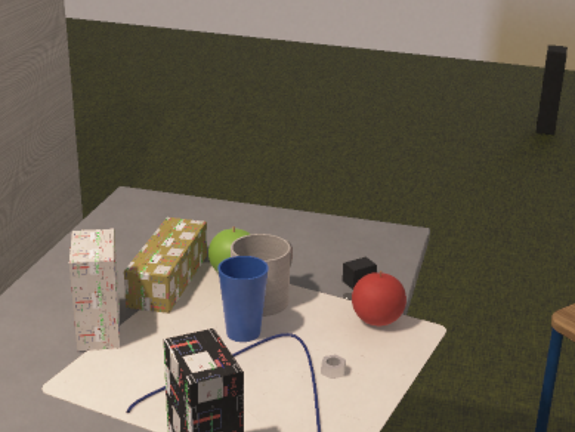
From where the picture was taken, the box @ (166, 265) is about 1.46 m away.
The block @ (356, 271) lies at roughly 1.52 m from the camera.
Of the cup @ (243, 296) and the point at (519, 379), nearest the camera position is the cup @ (243, 296).
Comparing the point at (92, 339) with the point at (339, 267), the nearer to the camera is the point at (92, 339).
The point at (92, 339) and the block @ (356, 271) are 0.43 m apart.
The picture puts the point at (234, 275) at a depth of 1.40 m.
